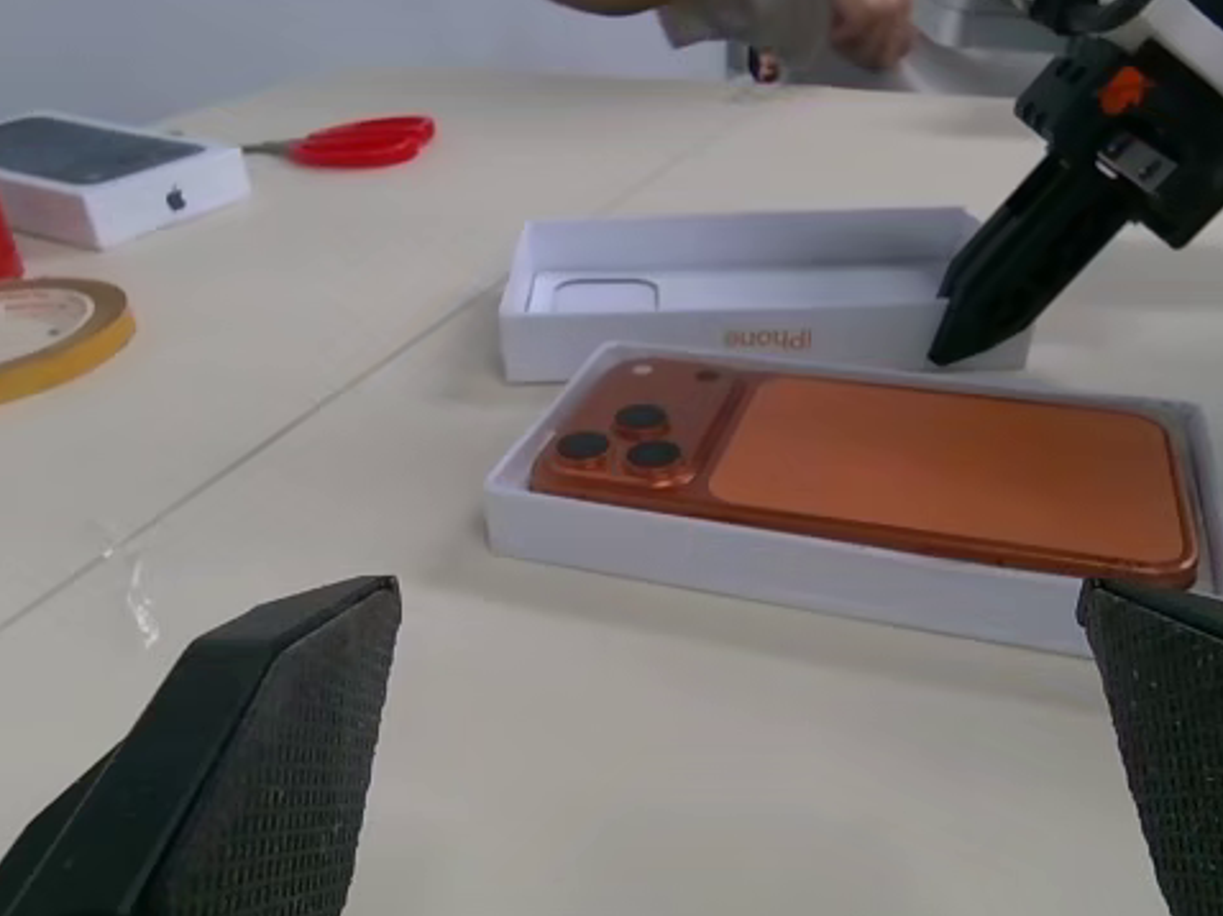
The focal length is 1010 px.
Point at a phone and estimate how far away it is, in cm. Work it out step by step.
Pixel: (1037, 484)
Opposite edges: (568, 415), (1191, 507)
Span in pixels = √((1191 − 568)² + (507 − 415)²) = 630 px
Real span ≈ 15.6 cm
Distance from the camera = focal length × real span / span in pixels = 1010 × 15.6 / 630 = 25.0 cm
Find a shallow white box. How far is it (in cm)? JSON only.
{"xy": [98, 211], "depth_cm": 47.3}
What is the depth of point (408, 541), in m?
0.268
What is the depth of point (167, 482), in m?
0.298
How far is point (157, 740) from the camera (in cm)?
6.6
